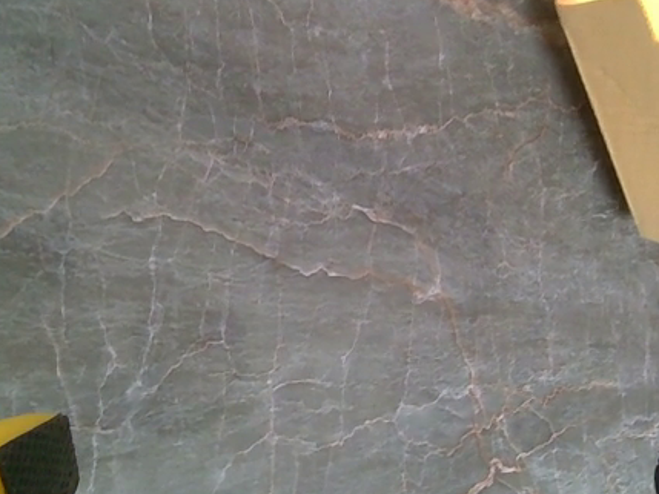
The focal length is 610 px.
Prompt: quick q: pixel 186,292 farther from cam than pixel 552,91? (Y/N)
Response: N

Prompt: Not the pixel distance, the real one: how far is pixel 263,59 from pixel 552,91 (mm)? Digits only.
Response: 117

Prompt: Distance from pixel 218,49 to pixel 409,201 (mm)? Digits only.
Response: 74

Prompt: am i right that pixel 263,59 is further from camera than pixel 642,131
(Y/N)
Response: N

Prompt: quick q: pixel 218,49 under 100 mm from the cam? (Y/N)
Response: N

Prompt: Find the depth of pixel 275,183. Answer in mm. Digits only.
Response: 173

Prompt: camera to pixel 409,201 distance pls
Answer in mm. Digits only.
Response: 193

